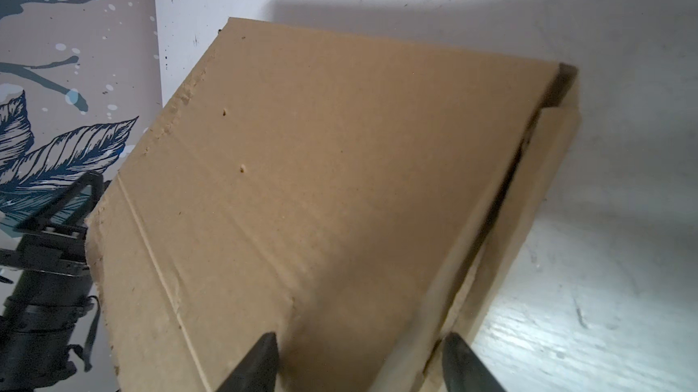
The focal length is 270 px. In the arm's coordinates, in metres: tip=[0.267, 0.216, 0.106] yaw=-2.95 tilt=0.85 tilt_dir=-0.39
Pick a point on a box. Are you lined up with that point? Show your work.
Box: at (331, 183)
Spot straight below the gripper: (358, 346)
Gap right in the image ~ -0.022 m
Gap up in the image ~ 0.053 m
Image right, in the arm's axes = (cos(yaw), sin(yaw)) = (cos(-2.95), sin(-2.95)) = (-0.982, -0.190)
Image up, in the arm's axes = (-sin(yaw), cos(yaw)) = (0.190, -0.982)
Move = gap right * image right + gap up * image up = -0.022 * (-0.982, -0.190) + 0.053 * (0.190, -0.982) = (0.032, -0.048) m
New position = tip + move = (0.267, 0.216) + (0.032, -0.048) = (0.299, 0.168) m
Length of the move = sqrt(0.032**2 + (-0.048)**2) = 0.058 m
Lined up (within 0.02 m)? 0.058 >= 0.02, so no
